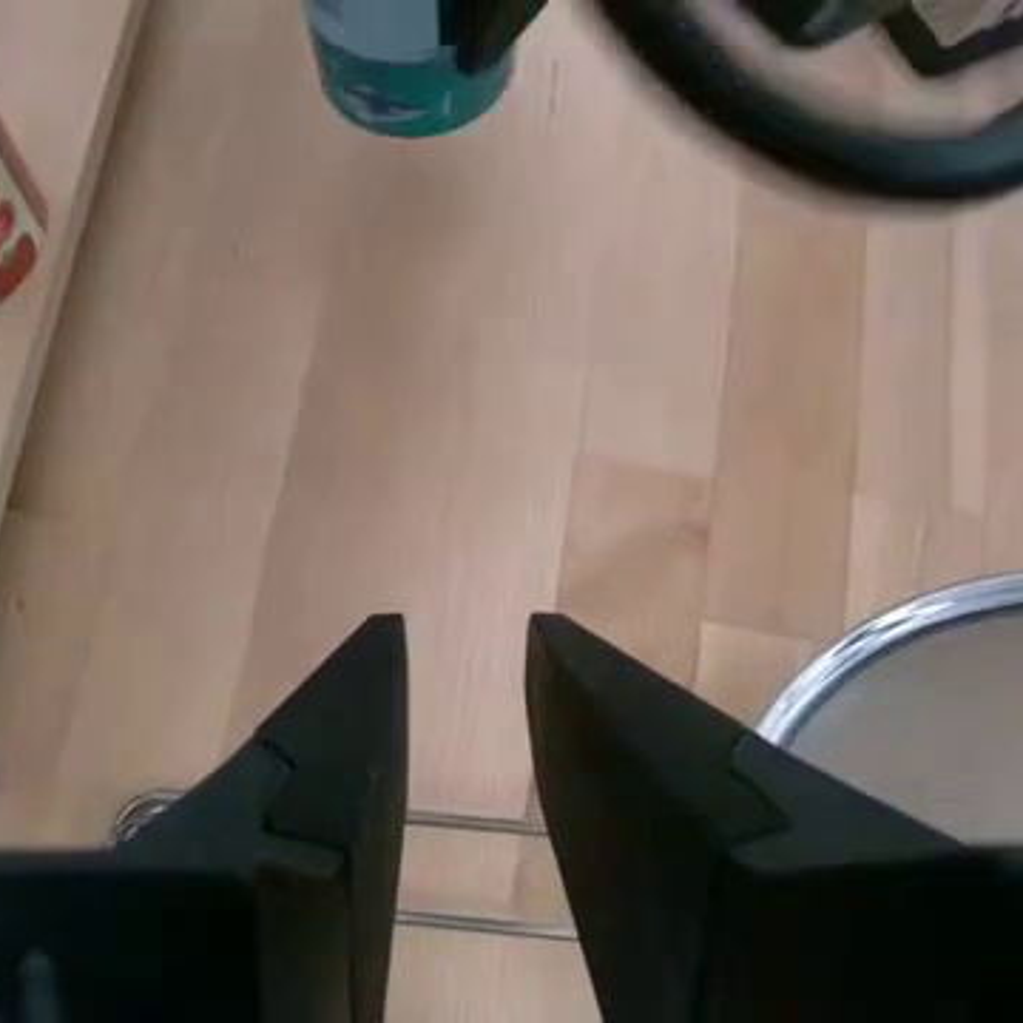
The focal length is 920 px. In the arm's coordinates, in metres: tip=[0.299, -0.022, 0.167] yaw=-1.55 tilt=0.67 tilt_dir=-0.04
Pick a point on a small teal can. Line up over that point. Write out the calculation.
Small teal can: at (399, 86)
Spot straight below the gripper: (395, 749)
Error right in the image ≈ -0.002 m
Error up in the image ≈ 0.181 m
Image right, in the arm's axes = (cos(yaw), sin(yaw)) = (cos(-1.55), sin(-1.55)) = (0.021, -1.000)
Image up, in the arm's axes = (-sin(yaw), cos(yaw)) = (1.000, 0.021)
Move = error right * image right + error up * image up = -0.002 * (0.021, -1.000) + 0.181 * (1.000, 0.021) = (0.181, 0.006) m
Goal = tip + move = (0.299, -0.022) + (0.181, 0.006) = (0.480, -0.016) m
Length of the move = sqrt(0.181^2 + 0.006^2) = 0.181 m
Lined up before the move (within 0.02 m)? 0.181 >= 0.02, so no
